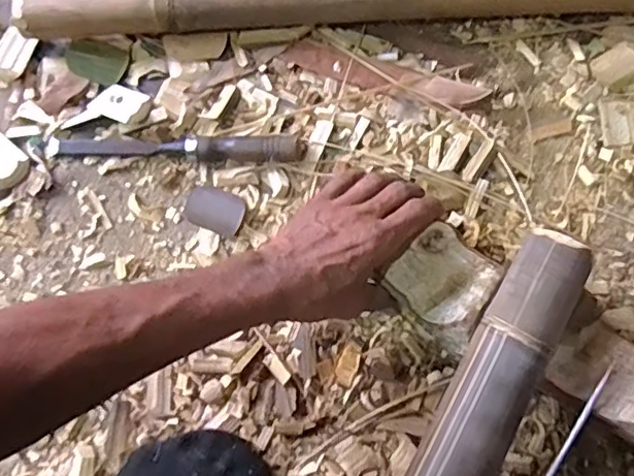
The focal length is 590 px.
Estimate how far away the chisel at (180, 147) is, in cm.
57.3
